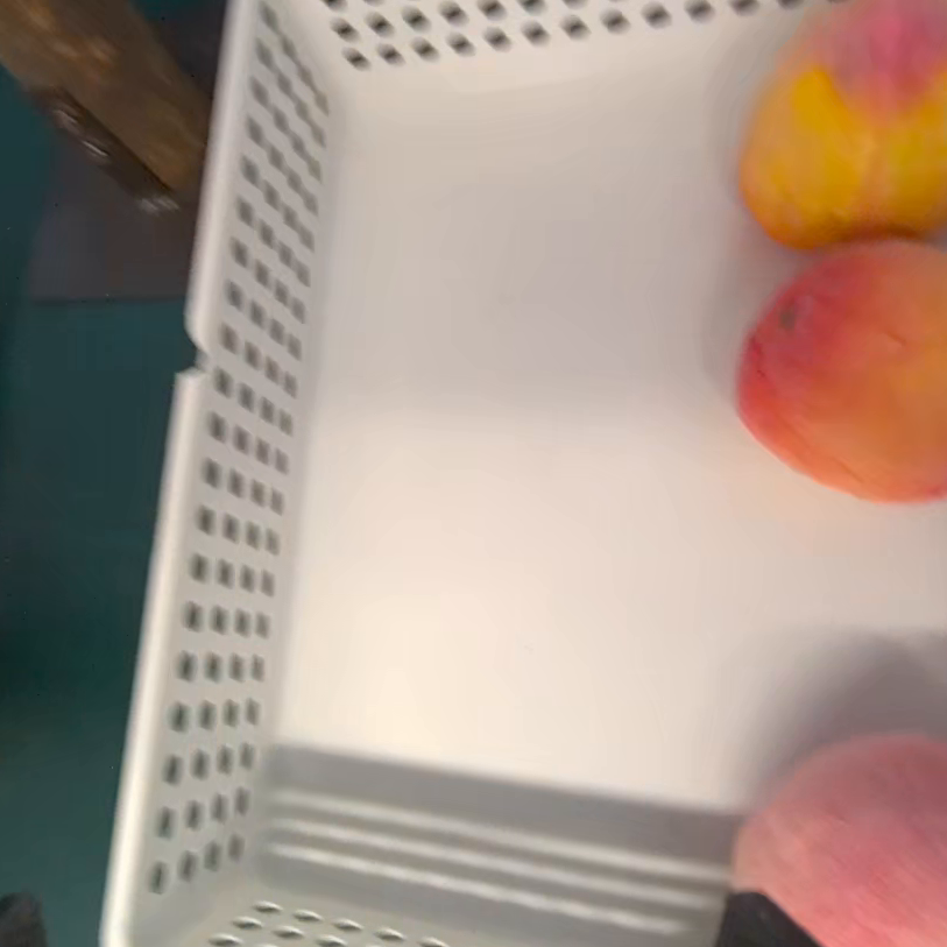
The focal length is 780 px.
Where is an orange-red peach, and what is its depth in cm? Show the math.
Location: (882, 370)
Edges: (883, 240), (883, 503)
Span in the image = 503 - 240 = 263 px
Physical span ≈ 7.2 cm
Distance from the camera = focal length × physical span / span in the image = 780 × 7.2 / 263 = 21.4 cm
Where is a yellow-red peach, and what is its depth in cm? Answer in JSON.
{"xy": [882, 115], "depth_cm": 23.1}
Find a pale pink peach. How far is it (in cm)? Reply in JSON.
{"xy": [916, 891], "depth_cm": 19.3}
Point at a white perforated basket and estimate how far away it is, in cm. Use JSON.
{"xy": [252, 332], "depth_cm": 27.8}
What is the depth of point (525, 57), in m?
0.32
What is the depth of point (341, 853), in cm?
29.3
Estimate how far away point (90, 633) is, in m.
0.35
